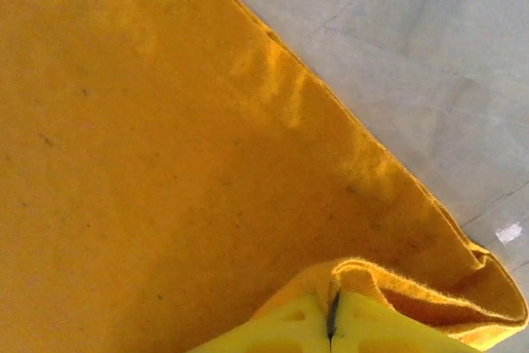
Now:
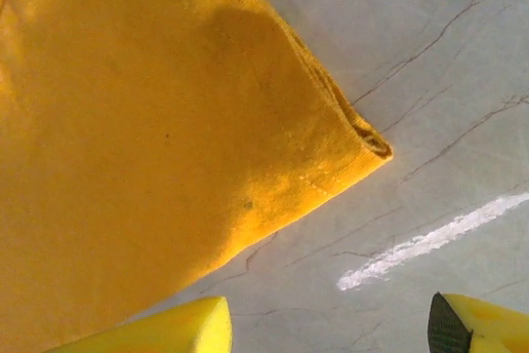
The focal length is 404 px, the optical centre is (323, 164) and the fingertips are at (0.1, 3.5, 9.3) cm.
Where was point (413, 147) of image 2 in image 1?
[512, 253]
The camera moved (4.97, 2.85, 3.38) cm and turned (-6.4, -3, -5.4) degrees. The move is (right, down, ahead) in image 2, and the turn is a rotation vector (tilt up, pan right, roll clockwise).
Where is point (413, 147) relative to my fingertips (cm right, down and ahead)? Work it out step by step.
Same point in image 1: (512, 253)
Lens distortion: small
With the camera's turn undone = (512, 253) rotated by (6.4, 3, 5.4) degrees = (527, 227)
Parallax in x = 527 - 413 = 114 px
Pixels from centre = 527 - 323 = 204 px
Depth = (focal length · move right - pixels from centre · move ahead) / parallax = (404 · 4.97 - 204 · 3.38) / 114 = (2007.88 - 689.52) / 114 = 1318.36 / 114 = 11.6 cm
Right of the camera = (x - centre x) · depth / focal length = (413 - 323) · 11.6 / 404 = 2.6 cm
Down from the camera = (y - centre y) · depth / focal length = (147 - 164) · 11.6 / 404 = -0.5 cm
From the fingertips = (right, down, depth) - fingertips = (2.6, -0.5, 11.6) - (0.1, 3.5, 9.3) = (2.5, -4.0, 2.3) cm
Between the fingers? no
